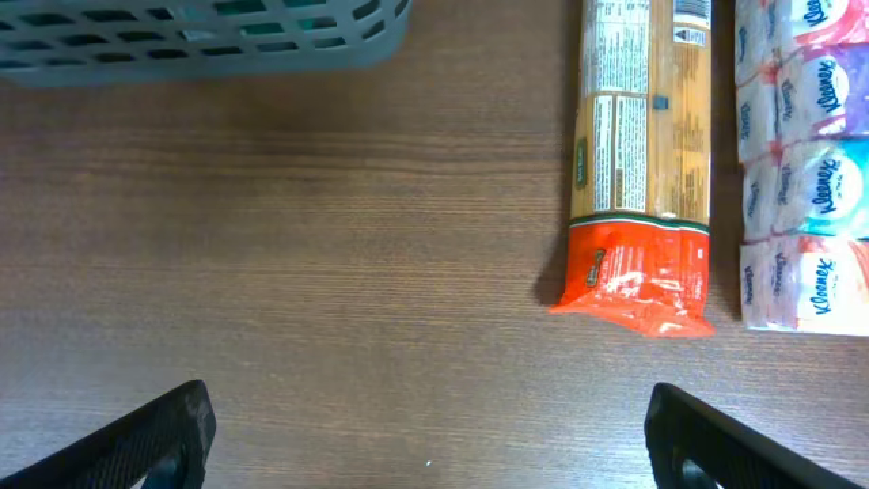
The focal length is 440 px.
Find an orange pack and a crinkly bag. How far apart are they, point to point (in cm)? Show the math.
Orange pack: pixel (638, 250), depth ≈ 25.8 cm
Crinkly bag: pixel (822, 79), depth ≈ 24.1 cm
Offset across the image ≈ 13.3 cm
Depth offset = 25.8 - 24.1 = 1.7 cm
Distance = √(offset across the image² + depth offset²) = √(13.3² + 1.7²) = 13.4 cm
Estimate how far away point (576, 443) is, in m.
0.283
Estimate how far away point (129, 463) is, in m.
0.070
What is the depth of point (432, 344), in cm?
29.8
